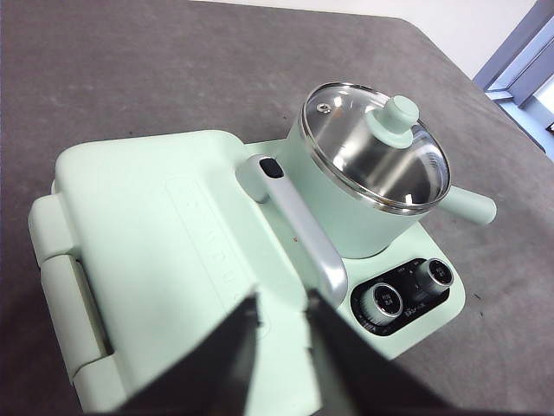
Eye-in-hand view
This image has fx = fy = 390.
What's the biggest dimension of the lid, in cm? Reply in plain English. Along its longest axis, the lid measures 15.2 centimeters.
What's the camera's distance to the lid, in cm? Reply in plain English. The distance from the camera to the lid is 34.5 centimeters.
